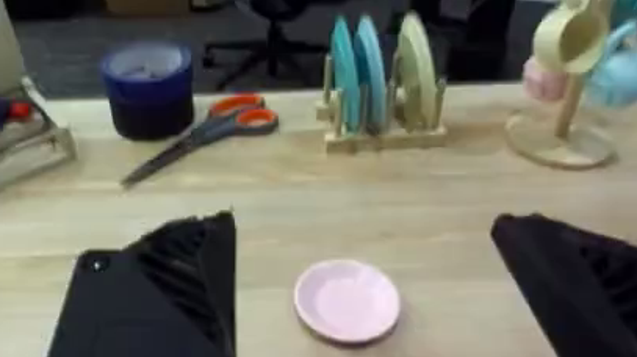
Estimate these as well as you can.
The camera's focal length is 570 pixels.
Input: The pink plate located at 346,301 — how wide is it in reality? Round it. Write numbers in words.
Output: Eight centimetres.
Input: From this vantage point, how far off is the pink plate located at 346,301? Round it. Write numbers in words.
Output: Forty-four centimetres.
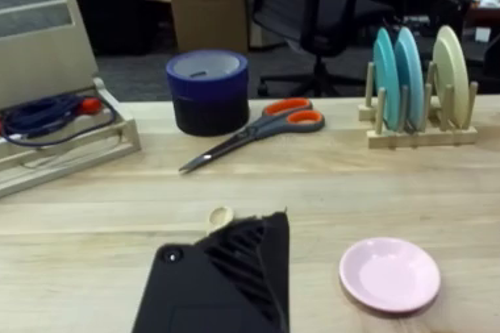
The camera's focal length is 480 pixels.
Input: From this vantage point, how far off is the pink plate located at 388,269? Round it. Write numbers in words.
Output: Forty centimetres.
